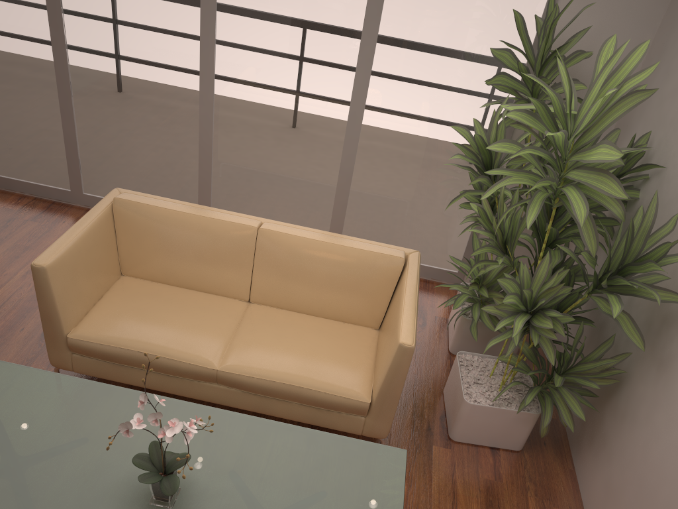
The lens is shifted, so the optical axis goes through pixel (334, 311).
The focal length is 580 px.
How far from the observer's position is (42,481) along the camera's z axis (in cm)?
204

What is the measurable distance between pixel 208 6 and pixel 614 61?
2583 mm

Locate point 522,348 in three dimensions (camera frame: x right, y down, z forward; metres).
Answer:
(0.94, 0.19, 2.94)

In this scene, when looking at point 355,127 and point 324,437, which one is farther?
point 355,127

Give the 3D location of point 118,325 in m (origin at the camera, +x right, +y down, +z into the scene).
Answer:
(-1.09, 0.07, 2.95)

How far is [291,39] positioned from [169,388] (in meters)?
2.28

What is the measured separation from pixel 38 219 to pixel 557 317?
3.74 meters

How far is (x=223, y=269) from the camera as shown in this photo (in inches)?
127

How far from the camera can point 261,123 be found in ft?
13.2

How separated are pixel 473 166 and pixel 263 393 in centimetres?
218

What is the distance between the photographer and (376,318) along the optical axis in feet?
10.7

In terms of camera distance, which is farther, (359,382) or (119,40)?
(119,40)

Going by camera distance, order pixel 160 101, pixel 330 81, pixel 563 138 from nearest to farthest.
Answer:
pixel 563 138 < pixel 330 81 < pixel 160 101

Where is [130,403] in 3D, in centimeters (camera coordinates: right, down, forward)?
(-83, 38, 238)

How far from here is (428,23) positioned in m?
3.50

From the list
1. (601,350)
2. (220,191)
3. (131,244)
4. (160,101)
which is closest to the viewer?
(601,350)

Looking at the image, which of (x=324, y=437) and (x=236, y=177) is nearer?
(x=324, y=437)

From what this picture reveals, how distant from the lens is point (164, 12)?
12.1 feet

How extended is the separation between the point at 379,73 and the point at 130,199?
1.74 metres

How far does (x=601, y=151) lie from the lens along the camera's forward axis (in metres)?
2.06

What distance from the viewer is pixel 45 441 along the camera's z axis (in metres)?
2.17

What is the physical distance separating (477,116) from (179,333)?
234cm

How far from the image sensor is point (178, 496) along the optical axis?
207 centimetres
